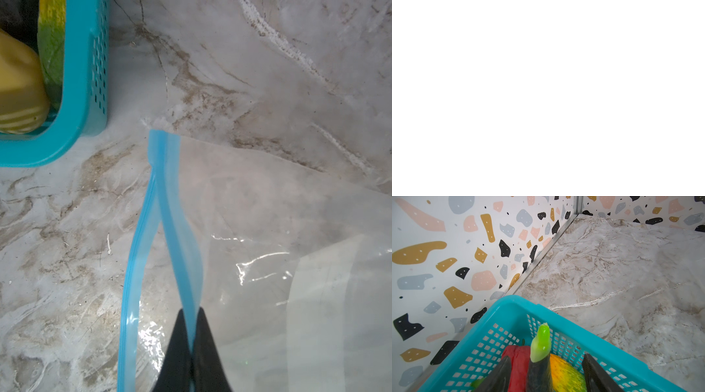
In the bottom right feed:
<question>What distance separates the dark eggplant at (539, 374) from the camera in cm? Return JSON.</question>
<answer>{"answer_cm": 12}</answer>
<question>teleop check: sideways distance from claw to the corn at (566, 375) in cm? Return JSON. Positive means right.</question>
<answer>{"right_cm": 3}</answer>
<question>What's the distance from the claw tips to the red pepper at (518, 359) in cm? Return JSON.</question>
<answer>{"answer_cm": 9}</answer>
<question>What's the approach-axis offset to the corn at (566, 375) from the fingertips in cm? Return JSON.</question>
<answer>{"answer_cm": 3}</answer>
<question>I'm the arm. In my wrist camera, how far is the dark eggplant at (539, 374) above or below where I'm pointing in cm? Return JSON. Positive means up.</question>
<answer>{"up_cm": -4}</answer>
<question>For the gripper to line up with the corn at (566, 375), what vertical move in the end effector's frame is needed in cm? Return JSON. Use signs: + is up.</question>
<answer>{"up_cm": -8}</answer>
